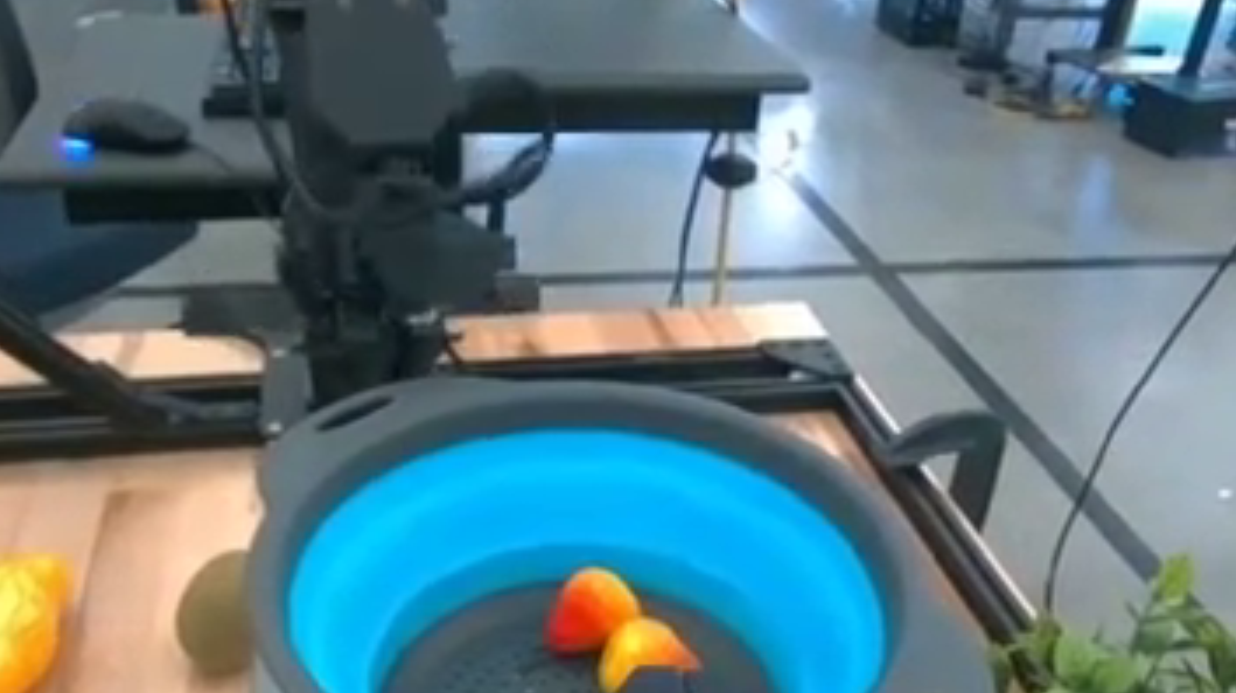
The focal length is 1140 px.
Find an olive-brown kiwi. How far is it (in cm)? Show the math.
Pixel: (215, 603)
Endpoints: (213, 558), (213, 673)
Size in pixels = 673 - 558 = 115 px
Real size: about 6.3 cm
Depth = focal length * real size / size in pixels = 1140 * 6.3 / 115 = 62.5 cm
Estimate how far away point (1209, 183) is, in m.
3.895
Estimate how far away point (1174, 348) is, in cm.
287.0
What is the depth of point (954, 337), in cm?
287.2
